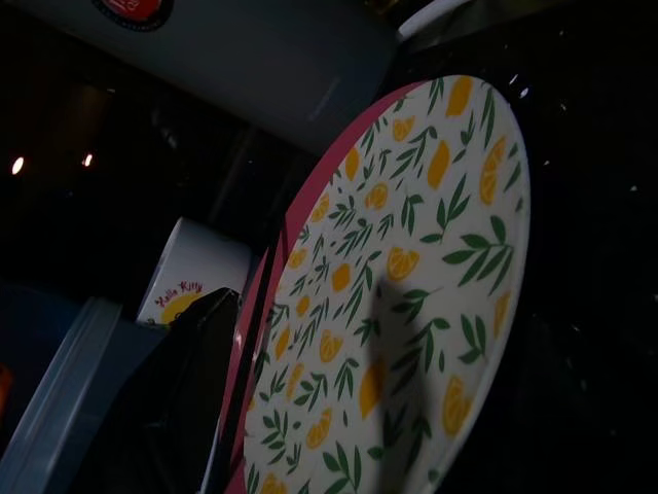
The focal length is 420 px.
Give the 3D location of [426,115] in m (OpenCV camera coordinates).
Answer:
(0.038, -0.054, 0.175)

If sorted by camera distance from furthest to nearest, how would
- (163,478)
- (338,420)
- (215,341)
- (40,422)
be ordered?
(40,422)
(338,420)
(215,341)
(163,478)

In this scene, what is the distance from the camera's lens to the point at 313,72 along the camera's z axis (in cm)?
28.6

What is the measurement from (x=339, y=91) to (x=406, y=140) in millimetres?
127

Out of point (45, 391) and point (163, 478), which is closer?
point (163, 478)

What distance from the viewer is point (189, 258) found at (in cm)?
31.6

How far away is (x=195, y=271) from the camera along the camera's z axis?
312 millimetres

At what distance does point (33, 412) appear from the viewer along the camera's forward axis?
24.3cm

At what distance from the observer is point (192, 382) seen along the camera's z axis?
0.252 ft

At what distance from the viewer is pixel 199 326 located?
0.084 m

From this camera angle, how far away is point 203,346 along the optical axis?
0.083m

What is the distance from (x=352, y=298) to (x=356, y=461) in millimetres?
68

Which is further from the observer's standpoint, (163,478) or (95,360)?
(95,360)

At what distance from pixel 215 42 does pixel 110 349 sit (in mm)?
220

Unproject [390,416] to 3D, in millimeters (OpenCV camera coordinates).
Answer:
(17, 51, 126)

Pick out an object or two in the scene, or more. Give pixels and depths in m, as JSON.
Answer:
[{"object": "plate", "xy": [410, 300], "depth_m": 0.139}]

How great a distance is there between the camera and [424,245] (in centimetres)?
14.5

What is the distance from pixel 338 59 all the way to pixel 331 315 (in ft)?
0.616
